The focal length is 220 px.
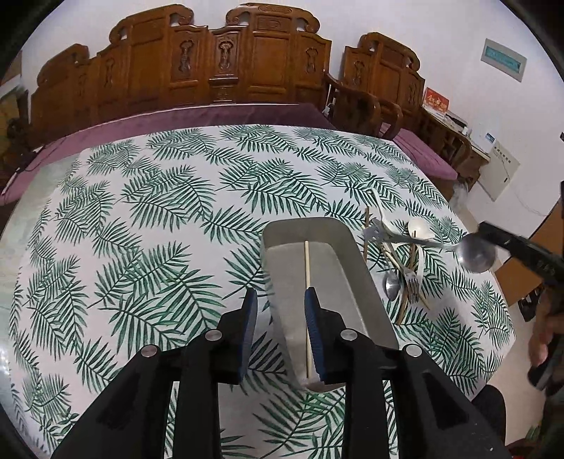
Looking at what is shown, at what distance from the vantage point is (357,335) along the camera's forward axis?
0.253ft

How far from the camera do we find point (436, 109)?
1.173 m

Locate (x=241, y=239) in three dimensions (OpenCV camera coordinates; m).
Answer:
(-0.060, 0.000, 0.321)

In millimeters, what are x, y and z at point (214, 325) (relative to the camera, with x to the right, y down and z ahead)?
(-81, 102, 237)

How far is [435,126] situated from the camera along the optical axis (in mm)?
1083

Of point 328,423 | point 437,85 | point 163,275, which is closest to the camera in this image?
point 328,423

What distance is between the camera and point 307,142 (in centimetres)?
55.1

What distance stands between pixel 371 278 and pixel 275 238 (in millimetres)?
140

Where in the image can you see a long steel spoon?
[474,252]

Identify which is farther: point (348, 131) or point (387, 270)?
point (348, 131)

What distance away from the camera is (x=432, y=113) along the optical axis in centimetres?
116.9

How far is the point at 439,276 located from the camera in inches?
13.13

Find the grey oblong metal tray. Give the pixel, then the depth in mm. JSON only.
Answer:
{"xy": [370, 282], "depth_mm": 250}

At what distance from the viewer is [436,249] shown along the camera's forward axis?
1.238 feet

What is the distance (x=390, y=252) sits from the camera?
13.62 inches

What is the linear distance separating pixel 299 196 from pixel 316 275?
0.545ft

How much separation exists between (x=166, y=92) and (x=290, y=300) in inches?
49.07

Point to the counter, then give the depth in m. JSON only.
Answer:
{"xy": [141, 219], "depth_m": 0.314}

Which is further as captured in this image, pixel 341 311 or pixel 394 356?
pixel 341 311

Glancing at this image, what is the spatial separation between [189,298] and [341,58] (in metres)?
1.491
